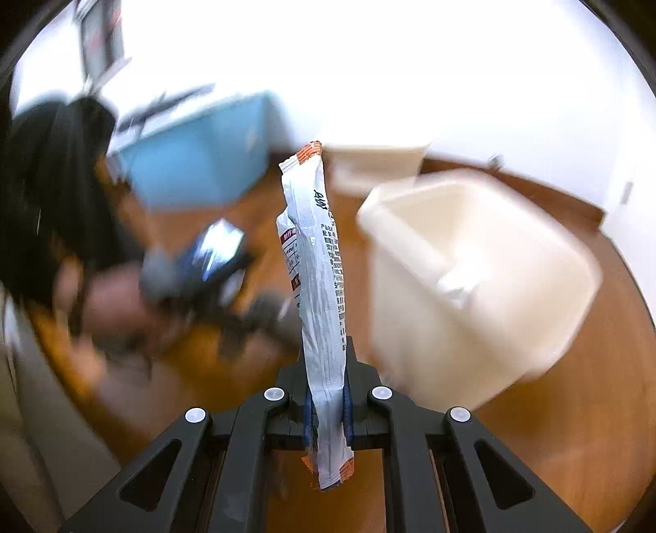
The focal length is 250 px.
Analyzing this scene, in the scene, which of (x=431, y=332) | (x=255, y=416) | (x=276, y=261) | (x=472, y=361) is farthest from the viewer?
(x=276, y=261)

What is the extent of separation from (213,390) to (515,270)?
53.0cm

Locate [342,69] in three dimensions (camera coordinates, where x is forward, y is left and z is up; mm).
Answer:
(686, -58, 782)

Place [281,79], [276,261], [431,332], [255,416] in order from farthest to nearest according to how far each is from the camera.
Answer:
1. [281,79]
2. [276,261]
3. [431,332]
4. [255,416]

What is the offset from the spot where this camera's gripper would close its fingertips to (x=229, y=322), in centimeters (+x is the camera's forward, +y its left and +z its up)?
(8.5, 8.9, -0.1)

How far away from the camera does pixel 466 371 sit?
0.232 m

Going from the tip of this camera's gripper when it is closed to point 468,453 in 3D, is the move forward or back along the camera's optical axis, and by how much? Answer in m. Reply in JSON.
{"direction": "back", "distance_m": 0.084}

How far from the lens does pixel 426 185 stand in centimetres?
27.8

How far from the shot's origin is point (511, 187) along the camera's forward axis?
0.807 metres

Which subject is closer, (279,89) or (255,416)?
(255,416)

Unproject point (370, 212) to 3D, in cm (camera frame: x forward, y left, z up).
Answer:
(24.9, -4.5, 7.1)

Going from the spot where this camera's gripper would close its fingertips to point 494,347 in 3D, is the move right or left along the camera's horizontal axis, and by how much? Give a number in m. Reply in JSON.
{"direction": "right", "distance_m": 0.144}

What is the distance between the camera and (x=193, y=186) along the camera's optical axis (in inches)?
29.97

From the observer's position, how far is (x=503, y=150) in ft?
2.375

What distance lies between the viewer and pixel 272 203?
817mm

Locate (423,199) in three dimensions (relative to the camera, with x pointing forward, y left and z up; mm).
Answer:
(279, -117, 99)

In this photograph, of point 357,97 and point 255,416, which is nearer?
point 255,416

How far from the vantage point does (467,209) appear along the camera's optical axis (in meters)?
0.323

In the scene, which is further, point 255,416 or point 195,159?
point 195,159

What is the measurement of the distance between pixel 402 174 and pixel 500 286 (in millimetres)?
501

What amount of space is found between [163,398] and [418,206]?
1.730ft

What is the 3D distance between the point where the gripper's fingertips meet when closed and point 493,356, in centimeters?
16.2

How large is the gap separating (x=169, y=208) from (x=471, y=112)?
4.123 ft

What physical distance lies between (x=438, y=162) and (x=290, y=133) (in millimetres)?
633

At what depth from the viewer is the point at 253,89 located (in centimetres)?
80.2

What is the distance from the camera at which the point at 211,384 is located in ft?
1.268

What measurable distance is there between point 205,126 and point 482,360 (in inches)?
31.75
